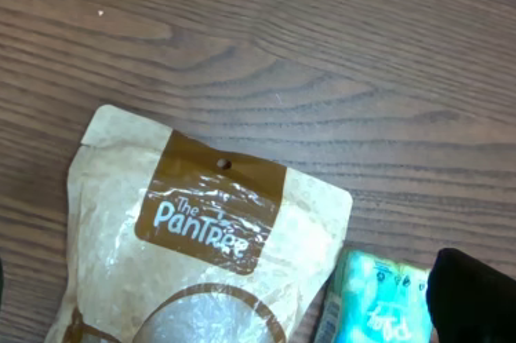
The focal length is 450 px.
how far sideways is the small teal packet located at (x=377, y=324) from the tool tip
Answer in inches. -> 3 inches right
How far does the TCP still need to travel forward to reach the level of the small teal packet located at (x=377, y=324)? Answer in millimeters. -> 87 millimeters
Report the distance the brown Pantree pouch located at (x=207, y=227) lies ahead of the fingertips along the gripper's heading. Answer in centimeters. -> 11 centimeters
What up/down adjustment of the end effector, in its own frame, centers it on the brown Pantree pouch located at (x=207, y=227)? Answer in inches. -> 3 inches down
